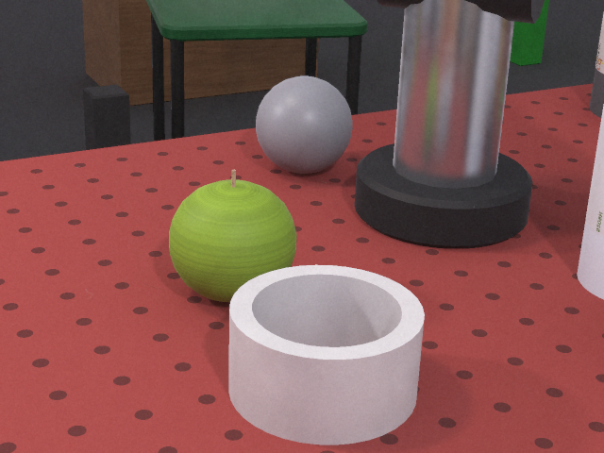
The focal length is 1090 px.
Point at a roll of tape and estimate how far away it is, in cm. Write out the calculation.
Location: (319, 377)
Opposite edges: (230, 353), (420, 356)
Size in the image = √((420 − 230)² + (356 − 353)²) = 190 px
True size ≈ 9.5 cm
Depth = focal length × true size ÷ size in the image = 1090 × 9.5 ÷ 190 = 54.5 cm
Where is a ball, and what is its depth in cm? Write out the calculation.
Location: (304, 125)
Opposite edges: (282, 81), (325, 167)
Size in the image = √((325 − 282)² + (167 − 81)²) = 96 px
True size ≈ 7.2 cm
Depth = focal length × true size ÷ size in the image = 1090 × 7.2 ÷ 96 = 81.8 cm
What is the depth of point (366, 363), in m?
0.51
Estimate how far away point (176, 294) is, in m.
0.66
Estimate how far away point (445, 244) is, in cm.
72.8
